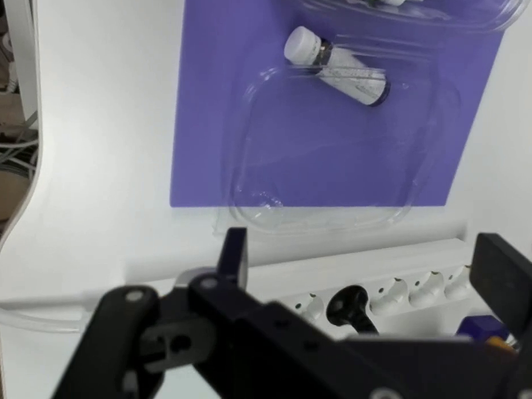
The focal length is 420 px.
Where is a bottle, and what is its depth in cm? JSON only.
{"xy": [361, 82], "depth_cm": 28.7}
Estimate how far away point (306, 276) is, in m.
0.340
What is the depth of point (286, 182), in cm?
32.4
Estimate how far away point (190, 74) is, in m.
0.261
